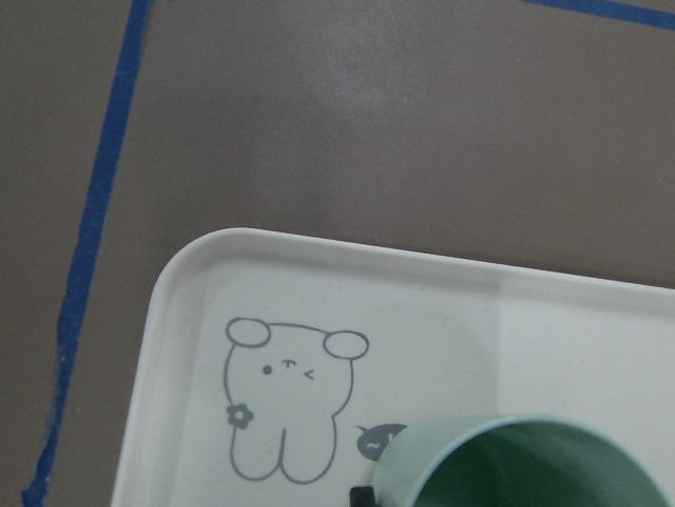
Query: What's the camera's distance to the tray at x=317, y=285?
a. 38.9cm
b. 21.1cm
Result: b. 21.1cm
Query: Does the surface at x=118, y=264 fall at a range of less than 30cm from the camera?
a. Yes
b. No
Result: a. Yes
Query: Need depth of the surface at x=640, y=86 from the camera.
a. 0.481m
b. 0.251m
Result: b. 0.251m
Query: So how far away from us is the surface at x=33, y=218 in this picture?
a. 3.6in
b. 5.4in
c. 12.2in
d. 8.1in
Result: d. 8.1in
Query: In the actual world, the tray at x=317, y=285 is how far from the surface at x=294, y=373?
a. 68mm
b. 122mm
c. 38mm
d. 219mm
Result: c. 38mm
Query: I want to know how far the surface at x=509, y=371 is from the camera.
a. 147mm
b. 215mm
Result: b. 215mm
